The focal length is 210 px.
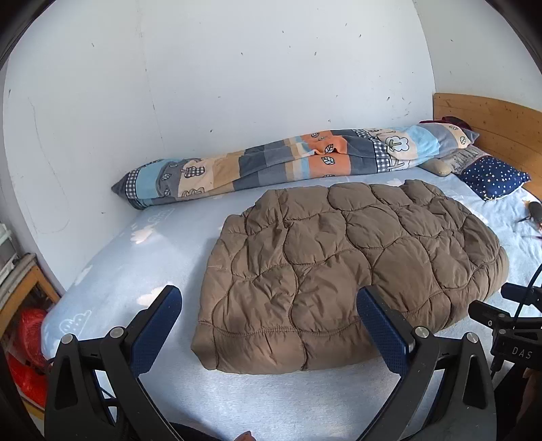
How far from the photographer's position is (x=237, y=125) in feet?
3.797

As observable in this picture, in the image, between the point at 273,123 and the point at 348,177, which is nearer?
the point at 348,177

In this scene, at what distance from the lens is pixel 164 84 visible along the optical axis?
39.29 inches

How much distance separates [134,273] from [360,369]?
55.7 cm

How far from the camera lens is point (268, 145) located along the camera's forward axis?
1.121 meters

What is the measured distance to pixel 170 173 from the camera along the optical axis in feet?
2.655

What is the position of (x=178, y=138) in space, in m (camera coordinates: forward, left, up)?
(1.197, 0.600, 0.582)

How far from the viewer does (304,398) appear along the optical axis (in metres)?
0.186

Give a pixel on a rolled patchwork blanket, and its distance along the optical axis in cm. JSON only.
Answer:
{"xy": [288, 159], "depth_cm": 80.7}

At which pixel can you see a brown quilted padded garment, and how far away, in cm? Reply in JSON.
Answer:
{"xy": [345, 267], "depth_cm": 24.0}

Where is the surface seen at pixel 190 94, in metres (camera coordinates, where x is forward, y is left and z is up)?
(1.049, 0.494, 0.823)

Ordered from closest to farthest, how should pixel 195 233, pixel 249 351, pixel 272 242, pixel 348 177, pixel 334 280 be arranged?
pixel 249 351 → pixel 334 280 → pixel 272 242 → pixel 195 233 → pixel 348 177

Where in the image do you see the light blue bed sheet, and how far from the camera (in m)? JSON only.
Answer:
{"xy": [142, 265], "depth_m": 0.501}

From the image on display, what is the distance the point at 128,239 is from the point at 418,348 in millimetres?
845

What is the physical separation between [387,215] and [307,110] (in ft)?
3.437

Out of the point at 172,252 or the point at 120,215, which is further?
the point at 120,215

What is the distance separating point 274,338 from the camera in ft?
0.643

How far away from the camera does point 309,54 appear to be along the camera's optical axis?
899mm

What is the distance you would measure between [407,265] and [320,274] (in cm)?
11.1

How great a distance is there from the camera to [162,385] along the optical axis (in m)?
0.217
